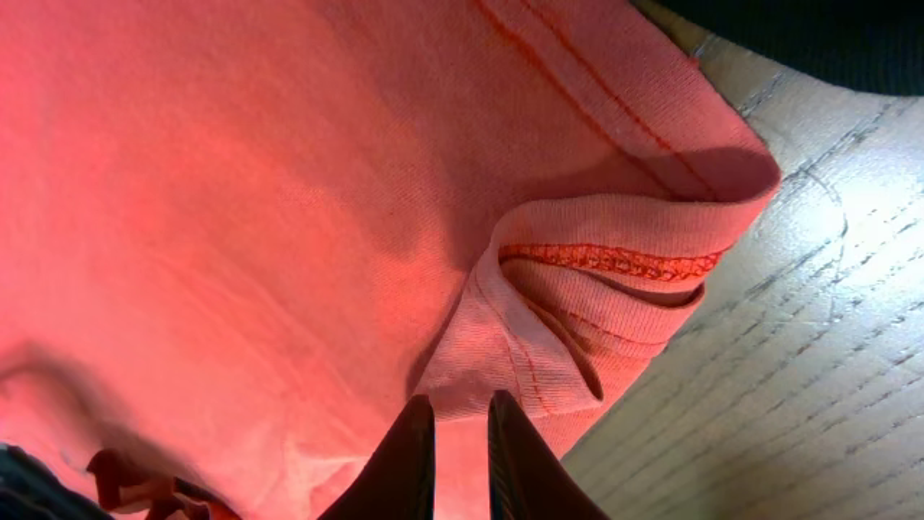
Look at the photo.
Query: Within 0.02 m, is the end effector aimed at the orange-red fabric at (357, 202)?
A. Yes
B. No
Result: B. No
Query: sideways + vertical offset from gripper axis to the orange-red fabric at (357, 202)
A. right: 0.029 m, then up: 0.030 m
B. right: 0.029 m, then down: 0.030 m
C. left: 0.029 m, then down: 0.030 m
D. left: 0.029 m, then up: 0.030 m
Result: D. left: 0.029 m, then up: 0.030 m
